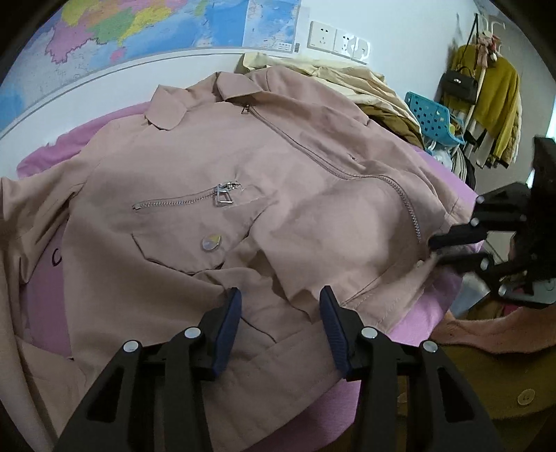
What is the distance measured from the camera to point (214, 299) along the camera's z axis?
11.3 centimetres

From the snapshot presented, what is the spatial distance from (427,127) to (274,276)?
95.2 cm

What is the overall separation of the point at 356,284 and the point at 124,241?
15.9cm

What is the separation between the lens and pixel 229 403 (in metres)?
0.07

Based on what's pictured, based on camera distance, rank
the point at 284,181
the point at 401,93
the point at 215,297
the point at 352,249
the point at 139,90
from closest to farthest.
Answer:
the point at 215,297 < the point at 352,249 < the point at 284,181 < the point at 139,90 < the point at 401,93

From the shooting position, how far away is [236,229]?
0.507 ft

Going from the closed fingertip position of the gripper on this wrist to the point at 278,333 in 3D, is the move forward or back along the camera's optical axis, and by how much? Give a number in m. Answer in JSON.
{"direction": "back", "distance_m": 0.023}

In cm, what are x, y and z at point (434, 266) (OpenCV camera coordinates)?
(12.9, 2.2, 14.2)

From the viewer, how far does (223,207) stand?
0.548 ft

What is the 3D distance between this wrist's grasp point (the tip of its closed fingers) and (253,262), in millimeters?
26

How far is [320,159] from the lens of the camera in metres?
0.24

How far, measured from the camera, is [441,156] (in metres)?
0.72

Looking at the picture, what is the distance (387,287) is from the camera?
12.6 cm

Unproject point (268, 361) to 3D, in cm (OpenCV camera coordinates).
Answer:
(-0.5, 6.0, 9.3)

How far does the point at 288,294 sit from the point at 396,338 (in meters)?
0.08

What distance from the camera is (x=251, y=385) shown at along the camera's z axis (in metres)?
0.08

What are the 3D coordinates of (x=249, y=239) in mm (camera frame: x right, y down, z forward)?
(-20, 0, 147)

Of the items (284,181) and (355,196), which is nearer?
(355,196)

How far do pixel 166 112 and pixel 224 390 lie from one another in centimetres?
38.5

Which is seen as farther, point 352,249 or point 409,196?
point 409,196

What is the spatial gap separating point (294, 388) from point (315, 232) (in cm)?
9.6

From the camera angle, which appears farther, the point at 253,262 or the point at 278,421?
the point at 253,262

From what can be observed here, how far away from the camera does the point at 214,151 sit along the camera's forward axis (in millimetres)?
224

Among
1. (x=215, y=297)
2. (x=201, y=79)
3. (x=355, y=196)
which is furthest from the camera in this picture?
(x=201, y=79)

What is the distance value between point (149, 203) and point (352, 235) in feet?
0.52

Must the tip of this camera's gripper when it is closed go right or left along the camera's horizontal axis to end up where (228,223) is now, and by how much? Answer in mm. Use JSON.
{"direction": "left", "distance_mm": 37}

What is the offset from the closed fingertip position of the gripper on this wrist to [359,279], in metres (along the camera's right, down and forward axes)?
(0.053, -0.008, 0.001)
